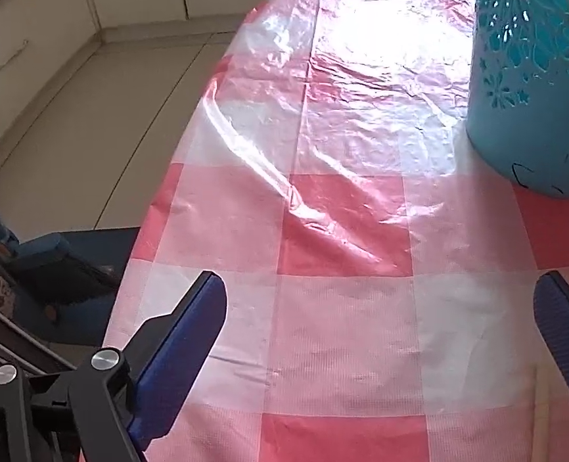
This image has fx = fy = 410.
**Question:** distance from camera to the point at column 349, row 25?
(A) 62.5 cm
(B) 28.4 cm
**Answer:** (B)

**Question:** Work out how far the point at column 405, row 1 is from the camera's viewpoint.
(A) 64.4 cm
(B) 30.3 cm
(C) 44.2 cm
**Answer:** (B)

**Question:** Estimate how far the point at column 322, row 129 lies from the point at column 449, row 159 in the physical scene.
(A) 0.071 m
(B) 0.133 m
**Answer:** (A)

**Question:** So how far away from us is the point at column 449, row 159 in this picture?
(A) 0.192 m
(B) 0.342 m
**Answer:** (A)

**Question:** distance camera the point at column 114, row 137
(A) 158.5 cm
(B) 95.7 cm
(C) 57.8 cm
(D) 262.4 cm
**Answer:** (B)

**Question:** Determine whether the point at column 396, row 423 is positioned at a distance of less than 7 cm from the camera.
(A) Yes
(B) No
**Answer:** (B)

